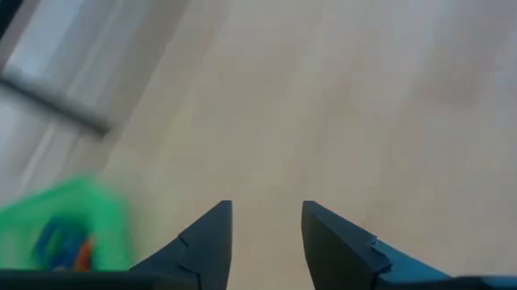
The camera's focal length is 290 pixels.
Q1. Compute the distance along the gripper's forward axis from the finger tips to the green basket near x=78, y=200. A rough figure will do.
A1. About 5 inches along the axis.

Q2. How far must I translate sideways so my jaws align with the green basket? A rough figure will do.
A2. For the green basket: 6 inches left.

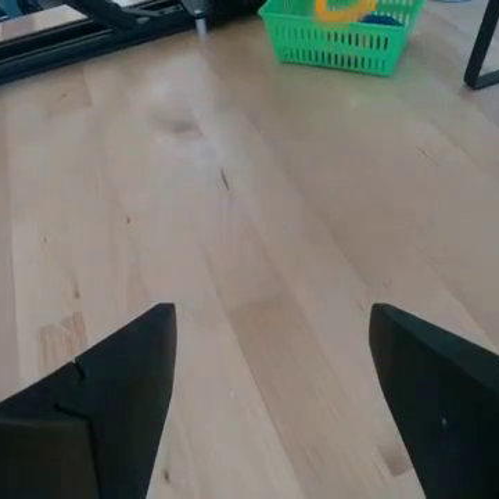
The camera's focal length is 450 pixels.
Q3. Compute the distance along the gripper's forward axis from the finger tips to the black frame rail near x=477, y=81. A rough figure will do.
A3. About 14 inches along the axis.

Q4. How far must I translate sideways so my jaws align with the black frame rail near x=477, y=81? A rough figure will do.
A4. For the black frame rail near x=477, y=81: 9 inches right.

